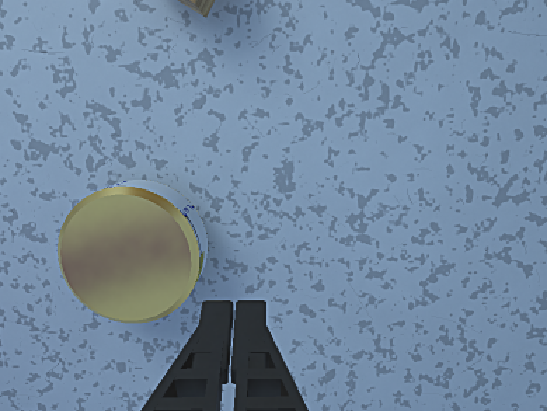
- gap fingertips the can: 117 millimetres
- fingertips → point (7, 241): 213 millimetres
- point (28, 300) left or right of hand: left
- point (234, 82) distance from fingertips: 155 millimetres
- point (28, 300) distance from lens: 287 millimetres
